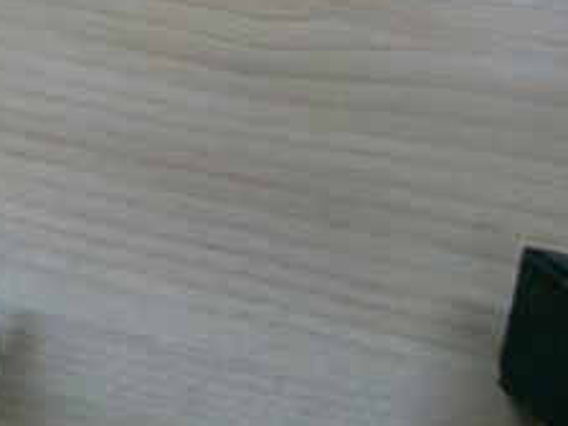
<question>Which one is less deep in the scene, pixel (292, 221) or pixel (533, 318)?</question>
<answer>pixel (533, 318)</answer>
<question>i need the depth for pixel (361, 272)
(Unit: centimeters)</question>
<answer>10.8 centimetres</answer>
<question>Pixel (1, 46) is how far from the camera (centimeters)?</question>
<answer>12.5 centimetres</answer>
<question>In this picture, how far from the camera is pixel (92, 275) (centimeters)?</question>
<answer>10.0 centimetres</answer>
